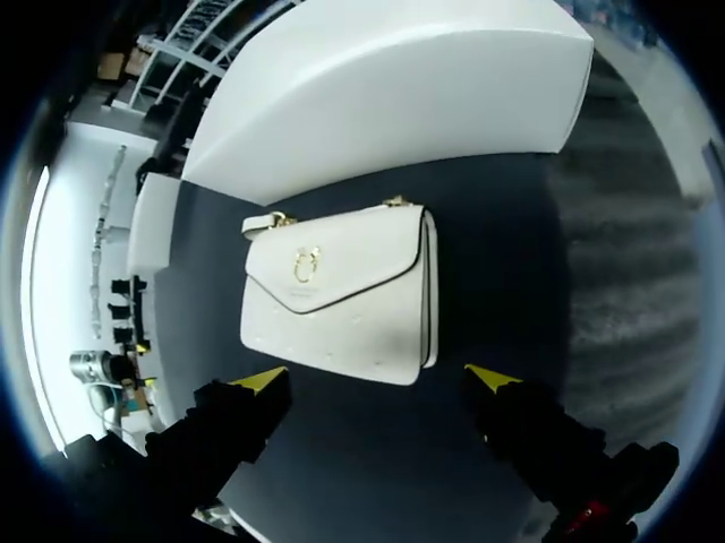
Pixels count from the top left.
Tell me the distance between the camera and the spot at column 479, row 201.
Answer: 192 mm
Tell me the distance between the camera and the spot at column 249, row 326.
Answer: 225 mm
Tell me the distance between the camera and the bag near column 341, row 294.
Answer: 174 mm
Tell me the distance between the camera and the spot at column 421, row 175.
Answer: 218 mm
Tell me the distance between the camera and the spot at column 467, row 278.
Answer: 195 mm
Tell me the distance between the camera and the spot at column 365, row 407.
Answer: 230 mm
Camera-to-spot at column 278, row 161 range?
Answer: 207 mm
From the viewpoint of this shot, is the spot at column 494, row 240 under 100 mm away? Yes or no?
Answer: no
